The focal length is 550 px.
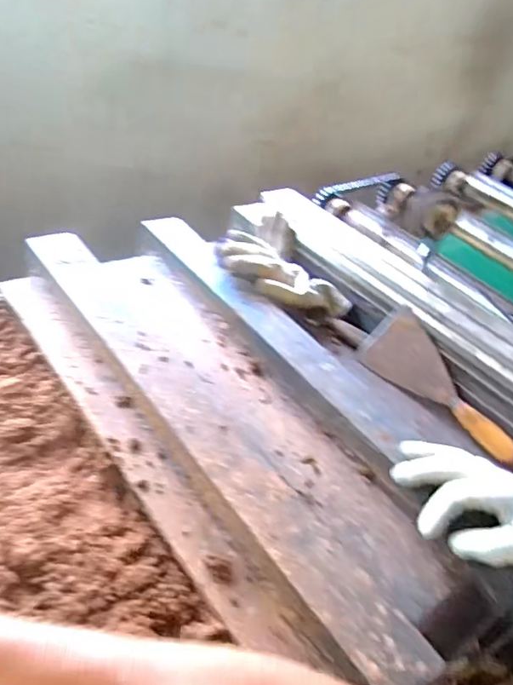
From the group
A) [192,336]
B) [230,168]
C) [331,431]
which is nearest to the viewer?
[331,431]

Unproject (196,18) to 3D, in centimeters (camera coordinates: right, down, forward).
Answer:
(-15.7, -84.1, 143.3)

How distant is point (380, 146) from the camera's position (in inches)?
90.06

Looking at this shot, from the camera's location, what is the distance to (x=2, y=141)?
1.259m

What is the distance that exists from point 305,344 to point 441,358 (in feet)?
0.546

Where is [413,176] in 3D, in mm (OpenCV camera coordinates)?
(703, -740, 2467)

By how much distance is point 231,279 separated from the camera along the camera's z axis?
73.9cm

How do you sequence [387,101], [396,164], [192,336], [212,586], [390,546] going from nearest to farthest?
[212,586]
[390,546]
[192,336]
[387,101]
[396,164]

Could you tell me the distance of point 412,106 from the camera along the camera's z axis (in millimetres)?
2204

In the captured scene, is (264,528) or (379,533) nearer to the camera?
(264,528)

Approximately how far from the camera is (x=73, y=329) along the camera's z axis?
63.0cm

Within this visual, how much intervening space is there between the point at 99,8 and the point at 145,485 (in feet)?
3.948

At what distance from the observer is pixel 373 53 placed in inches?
75.98

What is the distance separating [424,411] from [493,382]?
0.083 m

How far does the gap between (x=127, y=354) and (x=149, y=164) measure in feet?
3.849

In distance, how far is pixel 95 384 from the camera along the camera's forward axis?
0.573 m

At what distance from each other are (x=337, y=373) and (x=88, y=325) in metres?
0.283

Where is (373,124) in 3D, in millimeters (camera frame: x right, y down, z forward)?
(453, -846, 2147)

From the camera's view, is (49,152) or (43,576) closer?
(43,576)

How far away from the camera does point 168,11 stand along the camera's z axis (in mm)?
1374

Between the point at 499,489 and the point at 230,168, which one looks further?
the point at 230,168

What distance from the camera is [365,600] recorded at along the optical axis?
0.416 meters

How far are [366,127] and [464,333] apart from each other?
5.584 ft
